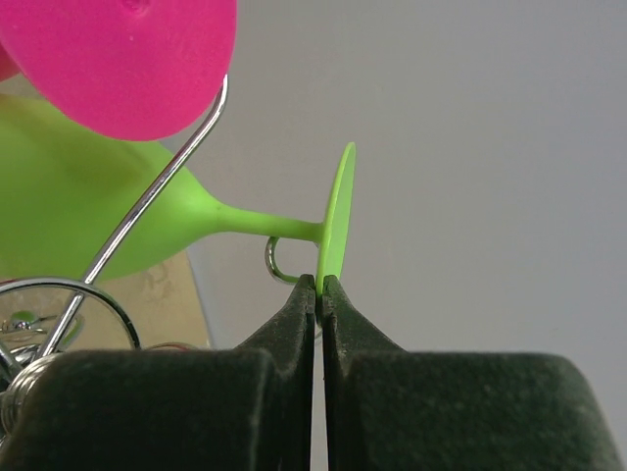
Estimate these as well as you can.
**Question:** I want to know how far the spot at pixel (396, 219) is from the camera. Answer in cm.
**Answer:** 42.3 cm

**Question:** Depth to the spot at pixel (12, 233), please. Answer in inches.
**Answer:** 5.5 in

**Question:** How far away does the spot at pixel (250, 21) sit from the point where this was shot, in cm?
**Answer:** 43.8 cm

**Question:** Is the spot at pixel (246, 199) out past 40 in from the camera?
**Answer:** No

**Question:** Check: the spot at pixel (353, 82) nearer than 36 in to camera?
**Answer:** Yes

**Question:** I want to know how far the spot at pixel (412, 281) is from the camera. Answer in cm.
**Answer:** 43.2 cm

